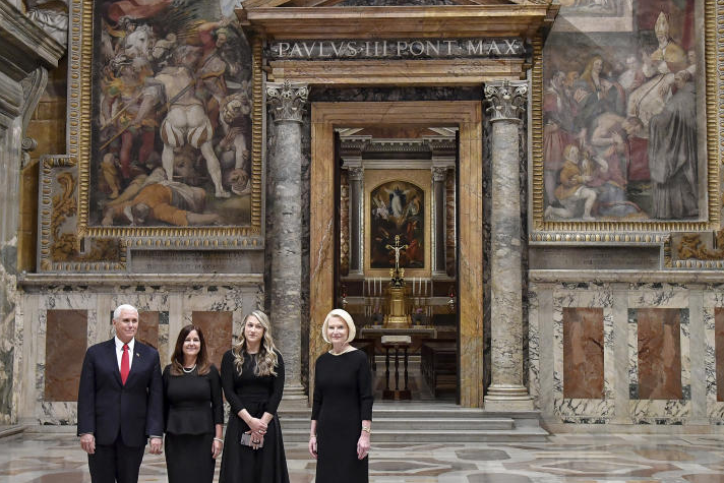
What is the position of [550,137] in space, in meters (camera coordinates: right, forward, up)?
(2.64, 12.09, 1.45)

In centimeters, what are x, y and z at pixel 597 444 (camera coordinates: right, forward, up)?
(281, 1023, -242)

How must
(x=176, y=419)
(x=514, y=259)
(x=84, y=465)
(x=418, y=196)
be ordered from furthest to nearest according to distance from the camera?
(x=418, y=196) > (x=514, y=259) > (x=84, y=465) > (x=176, y=419)

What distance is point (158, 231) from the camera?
1222 cm

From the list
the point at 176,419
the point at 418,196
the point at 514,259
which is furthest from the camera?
the point at 418,196

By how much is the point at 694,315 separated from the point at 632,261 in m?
1.09

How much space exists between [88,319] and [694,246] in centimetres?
827

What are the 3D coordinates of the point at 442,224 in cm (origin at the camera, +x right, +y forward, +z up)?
(195, 2095, 42)

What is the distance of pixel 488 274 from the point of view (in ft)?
37.4

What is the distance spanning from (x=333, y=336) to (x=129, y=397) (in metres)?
1.30

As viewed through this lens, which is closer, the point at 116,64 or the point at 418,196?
the point at 116,64

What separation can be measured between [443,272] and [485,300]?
30.6 feet

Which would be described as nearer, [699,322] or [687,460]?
[687,460]

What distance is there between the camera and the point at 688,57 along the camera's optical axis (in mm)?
12051

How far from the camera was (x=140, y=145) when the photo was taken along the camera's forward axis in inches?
487

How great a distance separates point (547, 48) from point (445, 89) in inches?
65.5

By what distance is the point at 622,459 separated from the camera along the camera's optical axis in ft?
30.1

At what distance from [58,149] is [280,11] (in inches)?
148

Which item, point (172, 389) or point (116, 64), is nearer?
point (172, 389)

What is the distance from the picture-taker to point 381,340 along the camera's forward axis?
14.0m

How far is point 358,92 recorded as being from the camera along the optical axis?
11.9 metres

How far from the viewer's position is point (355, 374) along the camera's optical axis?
204 inches

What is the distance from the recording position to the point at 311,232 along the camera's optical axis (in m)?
11.6
